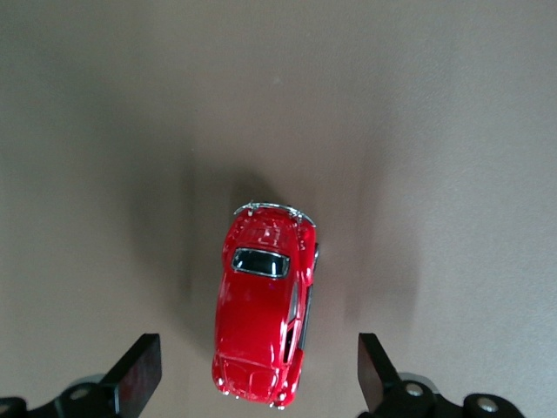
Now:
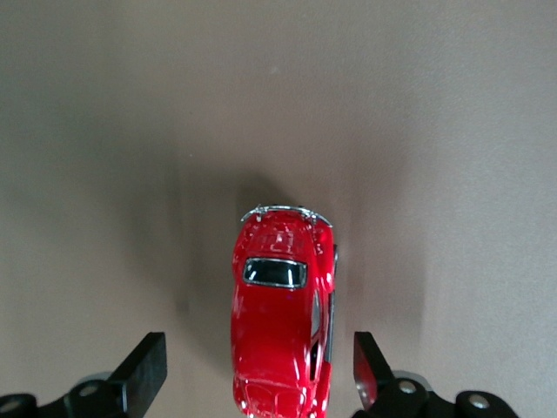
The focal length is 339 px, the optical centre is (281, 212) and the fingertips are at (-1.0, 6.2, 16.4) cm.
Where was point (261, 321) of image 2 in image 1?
[244, 306]
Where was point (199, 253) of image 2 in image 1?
[193, 242]
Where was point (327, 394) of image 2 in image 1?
[297, 379]
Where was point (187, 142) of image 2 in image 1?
[191, 138]
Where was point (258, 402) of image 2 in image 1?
[234, 382]
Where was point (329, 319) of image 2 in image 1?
[305, 309]
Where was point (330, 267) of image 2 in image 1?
[310, 263]
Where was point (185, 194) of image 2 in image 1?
[185, 186]
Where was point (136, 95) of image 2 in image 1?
[148, 90]
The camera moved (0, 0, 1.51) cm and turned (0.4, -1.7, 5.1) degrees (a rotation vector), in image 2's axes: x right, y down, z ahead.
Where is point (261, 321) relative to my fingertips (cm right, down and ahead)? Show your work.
Same point in image 1: (244, 306)
Lens distortion: small, but there's too little parallax to triangulate reliably
Depth ≈ 13.4 cm
Right of the camera = (x - centre x) · depth / focal length = (261 - 281) · 13.4 / 339 = -0.8 cm
Down from the camera = (y - centre y) · depth / focal length = (321 - 212) · 13.4 / 339 = 4.3 cm
Offset = (right, down, depth) - fingertips = (-0.8, 4.3, 13.4) - (-1.0, 6.2, 16.4) = (0.2, -1.9, -3.0) cm
Between the fingers? no
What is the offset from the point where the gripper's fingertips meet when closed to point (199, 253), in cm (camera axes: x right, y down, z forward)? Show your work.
Same point in image 1: (193, 242)
Lens distortion: small
Corrected for the turn = (193, 242) rotated by (-0.4, 1.7, -5.1) degrees = (207, 251)
Parallax in x = 207 - 199 = 8 px, too small to triangulate
Depth ≈ 17.4 cm
Right of the camera = (x - centre x) · depth / focal length = (199 - 281) · 17.4 / 339 = -4.2 cm
Down from the camera = (y - centre y) · depth / focal length = (253 - 212) · 17.4 / 339 = 2.1 cm
Offset = (right, down, depth) - fingertips = (-4.2, 2.1, 17.4) - (-1.0, 6.2, 16.4) = (-3.2, -4.1, 1.0) cm
Between the fingers? no
